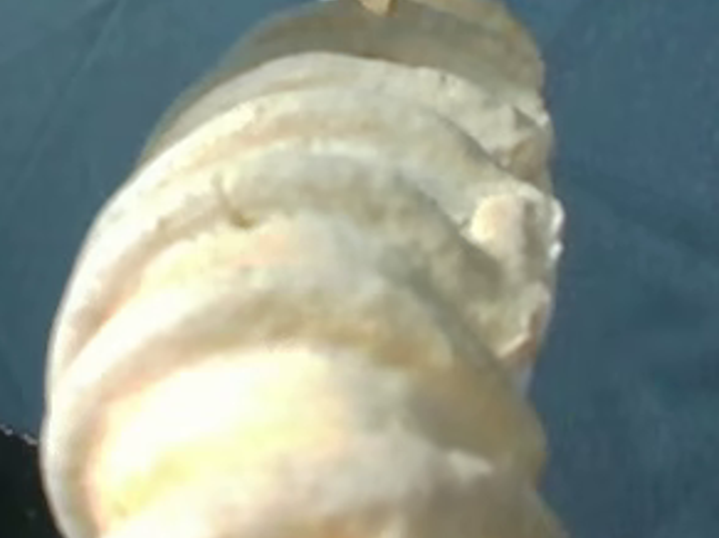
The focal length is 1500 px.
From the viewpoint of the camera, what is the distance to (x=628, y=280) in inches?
14.62

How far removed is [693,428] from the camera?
35.0 cm

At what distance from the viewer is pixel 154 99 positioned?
522 mm

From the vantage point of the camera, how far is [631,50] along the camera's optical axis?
0.391 meters

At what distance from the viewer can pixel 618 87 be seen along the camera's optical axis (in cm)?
38.9

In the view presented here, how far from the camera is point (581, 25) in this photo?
403mm

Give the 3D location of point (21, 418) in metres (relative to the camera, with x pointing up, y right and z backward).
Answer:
(-0.052, -0.118, -0.521)

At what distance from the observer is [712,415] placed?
34.8 centimetres

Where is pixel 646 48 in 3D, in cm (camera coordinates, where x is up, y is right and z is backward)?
(5.6, 7.2, -38.8)

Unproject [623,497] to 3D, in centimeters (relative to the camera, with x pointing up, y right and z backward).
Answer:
(-5.2, 6.0, -35.5)

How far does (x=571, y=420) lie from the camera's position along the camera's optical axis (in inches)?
14.55

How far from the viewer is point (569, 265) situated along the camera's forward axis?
15.08 inches
